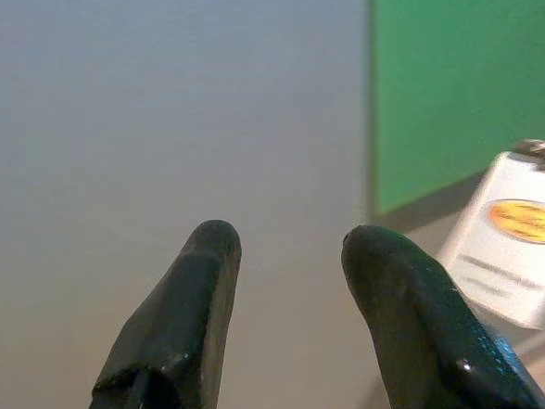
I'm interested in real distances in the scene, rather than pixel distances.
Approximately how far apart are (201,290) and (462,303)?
45 mm

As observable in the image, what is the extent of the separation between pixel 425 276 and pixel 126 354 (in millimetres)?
53

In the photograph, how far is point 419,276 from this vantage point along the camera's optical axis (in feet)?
0.23

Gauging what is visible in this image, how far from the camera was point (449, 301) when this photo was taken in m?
0.06

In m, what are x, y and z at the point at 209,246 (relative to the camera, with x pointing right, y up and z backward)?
(-0.014, -0.009, -0.082)

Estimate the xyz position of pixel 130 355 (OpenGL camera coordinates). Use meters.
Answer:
(-0.022, -0.024, -0.059)

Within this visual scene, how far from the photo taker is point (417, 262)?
7.3cm

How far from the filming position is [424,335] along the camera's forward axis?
0.06m

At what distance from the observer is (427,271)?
0.07m

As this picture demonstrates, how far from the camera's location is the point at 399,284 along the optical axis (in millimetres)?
71

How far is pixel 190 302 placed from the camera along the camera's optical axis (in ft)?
0.21

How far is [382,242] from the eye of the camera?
0.08 meters
